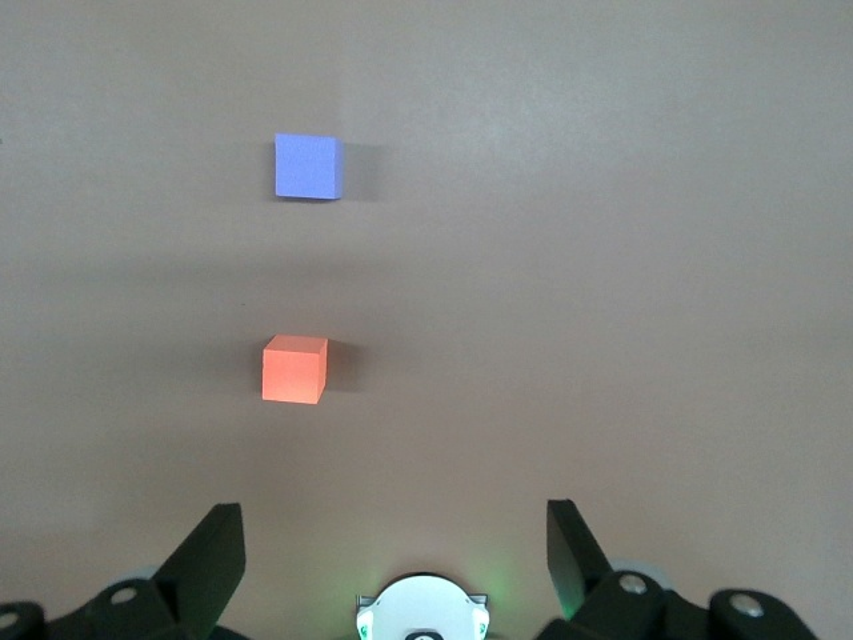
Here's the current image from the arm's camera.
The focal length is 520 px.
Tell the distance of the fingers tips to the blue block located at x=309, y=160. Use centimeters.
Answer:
42.6 centimetres
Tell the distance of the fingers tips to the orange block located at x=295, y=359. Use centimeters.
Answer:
42.9 centimetres
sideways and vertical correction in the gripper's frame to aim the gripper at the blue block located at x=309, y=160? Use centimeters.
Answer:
left: 10.5 centimetres; up: 17.9 centimetres
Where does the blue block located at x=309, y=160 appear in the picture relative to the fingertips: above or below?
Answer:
above
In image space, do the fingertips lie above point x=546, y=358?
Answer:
no
